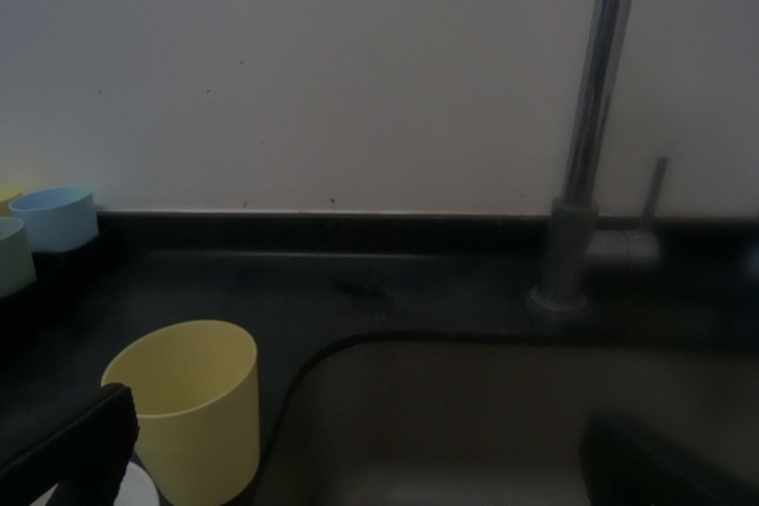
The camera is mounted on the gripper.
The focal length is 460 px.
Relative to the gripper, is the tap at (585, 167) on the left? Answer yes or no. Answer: No.
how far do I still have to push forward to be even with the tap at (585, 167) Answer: In the gripper's forward direction, the gap from the tips to the tap at (585, 167) measures 31.4 centimeters.
